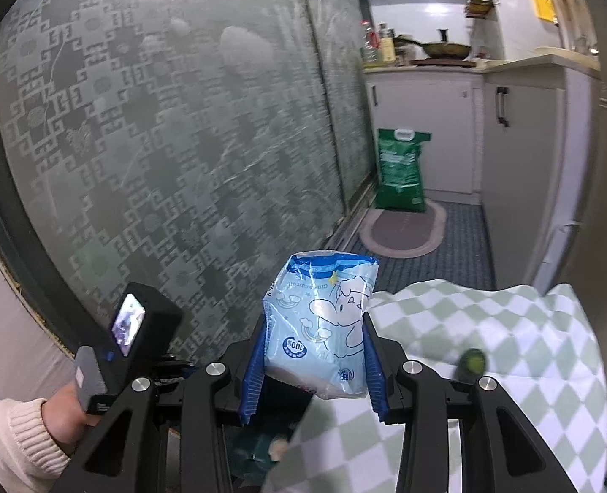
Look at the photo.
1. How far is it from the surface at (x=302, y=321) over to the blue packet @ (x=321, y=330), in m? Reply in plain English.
roughly 0.009m
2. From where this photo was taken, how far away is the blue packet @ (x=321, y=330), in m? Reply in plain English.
Depth: 0.109m.
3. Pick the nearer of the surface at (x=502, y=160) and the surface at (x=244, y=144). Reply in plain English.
That's the surface at (x=244, y=144).
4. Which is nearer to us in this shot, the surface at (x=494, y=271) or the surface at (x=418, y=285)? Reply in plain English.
The surface at (x=418, y=285) is closest.
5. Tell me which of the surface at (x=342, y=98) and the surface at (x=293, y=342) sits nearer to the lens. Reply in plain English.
The surface at (x=293, y=342) is closer.
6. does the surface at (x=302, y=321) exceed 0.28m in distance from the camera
No.
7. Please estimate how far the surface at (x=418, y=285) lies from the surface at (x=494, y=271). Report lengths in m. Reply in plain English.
Roughly 0.683m.
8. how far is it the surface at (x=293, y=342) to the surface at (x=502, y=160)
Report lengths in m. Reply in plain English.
About 0.941m.
